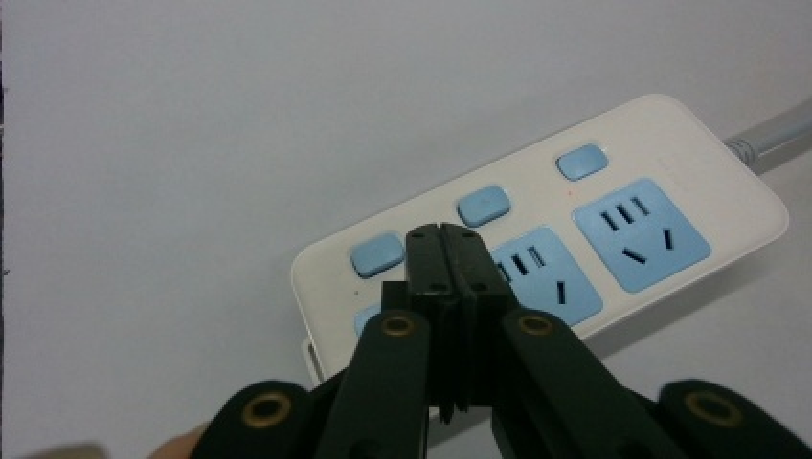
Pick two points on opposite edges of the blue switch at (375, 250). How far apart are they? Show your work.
Actual span ≈ 1.2 cm
Edge pixels: (371, 240), (384, 270)
Span in pixels = √((384 − 371)² + (270 − 240)²) = 33 px
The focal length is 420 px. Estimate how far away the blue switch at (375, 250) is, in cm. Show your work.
Depth = focal length × actual span / span in pixels = 420 × 1.2 / 33 = 15.3 cm
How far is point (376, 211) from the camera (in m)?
0.188
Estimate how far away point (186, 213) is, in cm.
19.6
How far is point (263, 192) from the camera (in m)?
0.197
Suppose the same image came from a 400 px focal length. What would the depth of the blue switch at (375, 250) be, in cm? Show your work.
Depth = focal length × actual span / span in pixels = 400 × 1.2 / 33 = 14.5 cm
